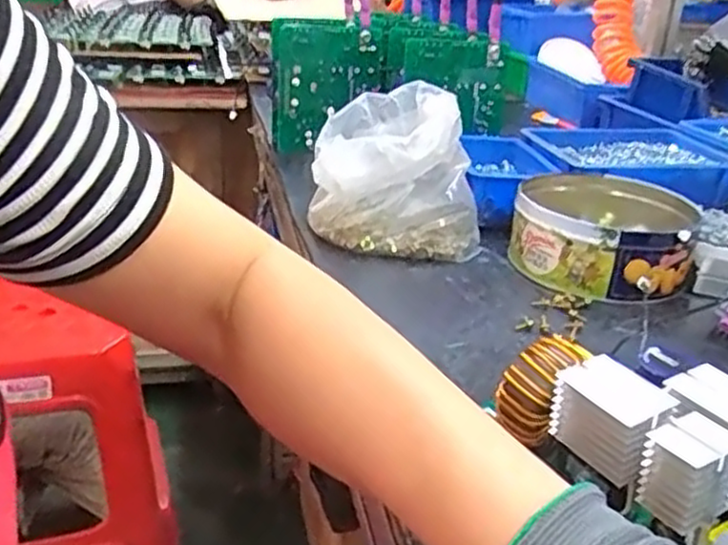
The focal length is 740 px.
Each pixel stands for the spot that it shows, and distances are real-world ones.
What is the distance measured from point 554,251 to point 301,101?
1.437 ft

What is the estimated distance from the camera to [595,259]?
569mm

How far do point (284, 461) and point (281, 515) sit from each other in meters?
0.123

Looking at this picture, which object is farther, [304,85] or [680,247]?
[304,85]

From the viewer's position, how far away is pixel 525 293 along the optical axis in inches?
23.27

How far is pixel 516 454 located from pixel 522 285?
1.103 feet

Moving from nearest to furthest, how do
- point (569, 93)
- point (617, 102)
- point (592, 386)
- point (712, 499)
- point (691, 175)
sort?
point (712, 499)
point (592, 386)
point (691, 175)
point (617, 102)
point (569, 93)

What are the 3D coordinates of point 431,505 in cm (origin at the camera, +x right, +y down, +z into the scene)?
(2.5, 8.7, 27.5)

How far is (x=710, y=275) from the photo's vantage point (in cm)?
59.2

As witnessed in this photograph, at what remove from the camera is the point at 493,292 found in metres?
0.578

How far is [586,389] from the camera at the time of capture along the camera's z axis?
33.7 centimetres

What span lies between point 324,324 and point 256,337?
0.106 ft

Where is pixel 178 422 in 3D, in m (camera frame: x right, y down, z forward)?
(-0.396, 0.320, 1.581)

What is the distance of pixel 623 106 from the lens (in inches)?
38.95

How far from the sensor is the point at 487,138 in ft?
2.773

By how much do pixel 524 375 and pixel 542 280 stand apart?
9.30 inches

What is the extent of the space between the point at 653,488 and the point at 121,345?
0.886m

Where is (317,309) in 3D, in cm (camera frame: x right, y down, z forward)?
(-2.2, 1.7, 34.0)

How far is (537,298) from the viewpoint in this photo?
58.2cm

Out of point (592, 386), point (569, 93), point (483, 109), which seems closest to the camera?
point (592, 386)

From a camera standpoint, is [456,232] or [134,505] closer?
[456,232]

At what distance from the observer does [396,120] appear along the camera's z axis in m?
0.707

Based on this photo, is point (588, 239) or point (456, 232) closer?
point (588, 239)
